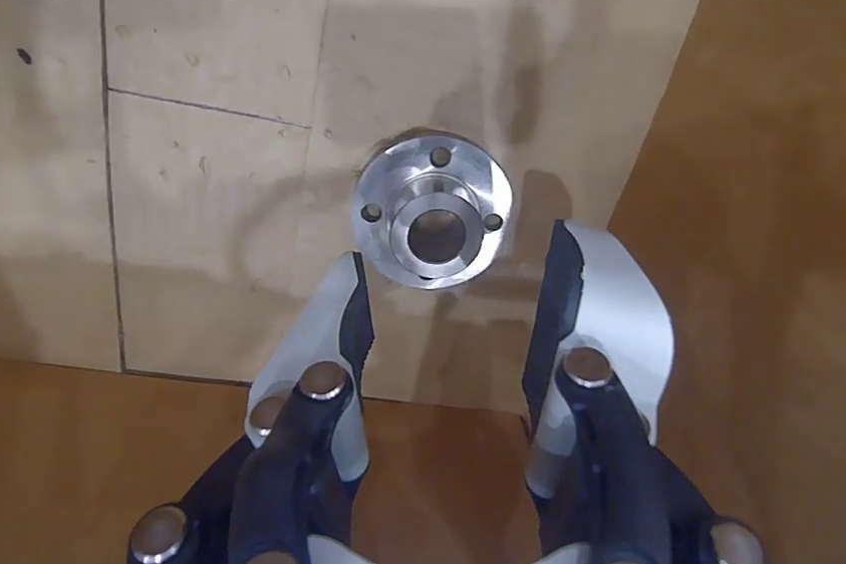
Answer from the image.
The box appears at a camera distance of 10cm.
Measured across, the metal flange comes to 5cm.
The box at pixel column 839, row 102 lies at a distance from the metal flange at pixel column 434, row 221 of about 12cm.
